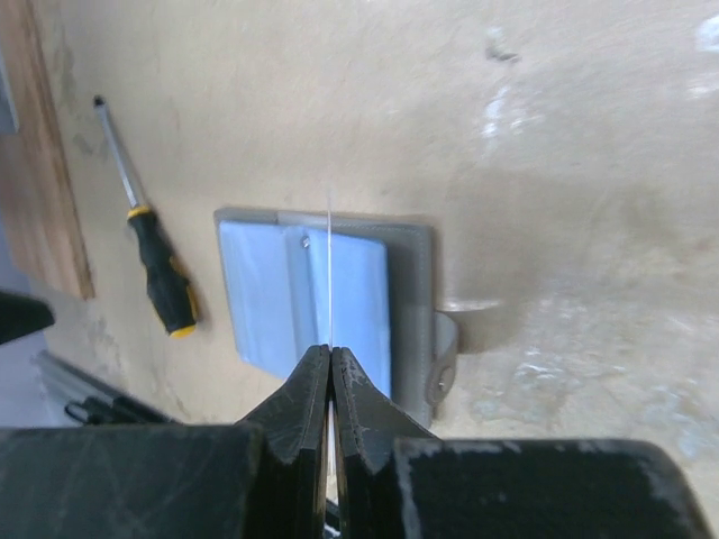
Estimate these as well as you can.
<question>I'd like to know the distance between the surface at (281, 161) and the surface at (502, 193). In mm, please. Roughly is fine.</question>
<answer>128</answer>
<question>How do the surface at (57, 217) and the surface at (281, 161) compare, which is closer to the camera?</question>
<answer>surface at (281, 161)</answer>
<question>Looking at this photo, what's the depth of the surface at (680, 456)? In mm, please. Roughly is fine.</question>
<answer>180</answer>
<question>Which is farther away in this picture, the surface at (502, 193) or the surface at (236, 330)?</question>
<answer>surface at (236, 330)</answer>
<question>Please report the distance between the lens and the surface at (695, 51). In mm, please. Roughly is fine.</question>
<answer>148</answer>
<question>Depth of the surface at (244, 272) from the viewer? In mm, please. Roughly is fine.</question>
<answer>300</answer>
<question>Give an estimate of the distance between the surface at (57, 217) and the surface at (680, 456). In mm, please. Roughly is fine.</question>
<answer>526</answer>
